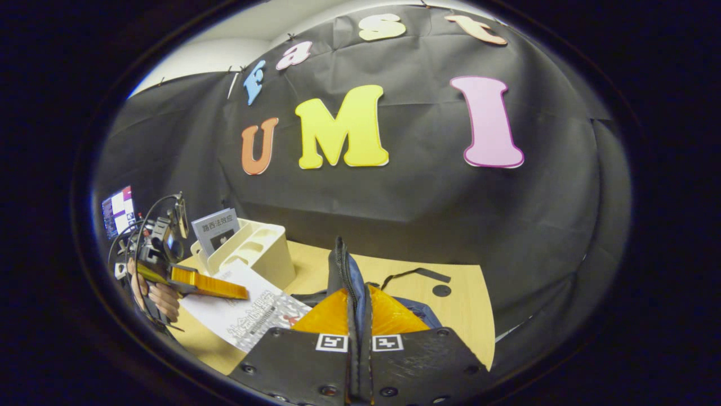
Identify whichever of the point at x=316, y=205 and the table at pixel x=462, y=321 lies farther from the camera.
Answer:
the point at x=316, y=205
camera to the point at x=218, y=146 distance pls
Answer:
36.7 inches
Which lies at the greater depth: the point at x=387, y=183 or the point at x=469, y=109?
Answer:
the point at x=387, y=183
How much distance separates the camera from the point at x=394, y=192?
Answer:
20.0 inches
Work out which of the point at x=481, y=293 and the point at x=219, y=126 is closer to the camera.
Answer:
the point at x=481, y=293
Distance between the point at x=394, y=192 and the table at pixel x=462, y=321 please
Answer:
17.1 inches
